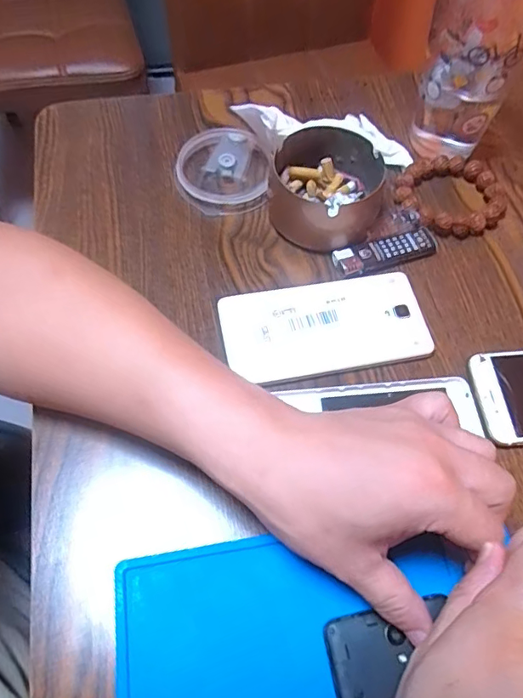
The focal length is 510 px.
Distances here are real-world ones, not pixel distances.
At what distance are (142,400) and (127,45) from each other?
1073 mm

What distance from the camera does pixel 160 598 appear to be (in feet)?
0.918

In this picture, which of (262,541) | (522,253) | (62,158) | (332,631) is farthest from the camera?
(62,158)

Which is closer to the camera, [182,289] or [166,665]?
[166,665]

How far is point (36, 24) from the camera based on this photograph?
3.950 feet

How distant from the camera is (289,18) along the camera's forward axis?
1014 millimetres

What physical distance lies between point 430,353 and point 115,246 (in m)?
0.249

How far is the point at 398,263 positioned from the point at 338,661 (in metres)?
0.273

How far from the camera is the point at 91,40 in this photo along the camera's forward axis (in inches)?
41.76

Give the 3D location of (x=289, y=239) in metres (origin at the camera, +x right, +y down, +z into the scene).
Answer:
(0.022, -0.086, 0.405)

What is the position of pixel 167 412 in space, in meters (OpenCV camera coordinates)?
(-0.048, 0.033, 0.262)

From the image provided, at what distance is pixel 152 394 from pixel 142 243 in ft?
0.580

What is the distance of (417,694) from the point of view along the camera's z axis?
17.2 centimetres

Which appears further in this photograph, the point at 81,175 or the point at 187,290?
the point at 81,175

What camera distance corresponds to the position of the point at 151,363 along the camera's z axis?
26.7cm

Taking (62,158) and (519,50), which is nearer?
(519,50)

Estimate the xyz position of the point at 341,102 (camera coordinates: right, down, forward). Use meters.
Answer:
(0.077, -0.237, 0.497)

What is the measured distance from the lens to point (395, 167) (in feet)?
1.448

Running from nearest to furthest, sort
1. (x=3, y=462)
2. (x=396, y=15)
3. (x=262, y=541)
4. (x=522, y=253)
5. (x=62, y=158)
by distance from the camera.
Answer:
(x=262, y=541) < (x=522, y=253) < (x=62, y=158) < (x=3, y=462) < (x=396, y=15)

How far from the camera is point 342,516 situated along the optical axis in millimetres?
234

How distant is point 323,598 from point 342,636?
0.071ft

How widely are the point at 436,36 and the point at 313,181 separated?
0.136m

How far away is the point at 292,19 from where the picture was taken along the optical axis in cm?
101.9
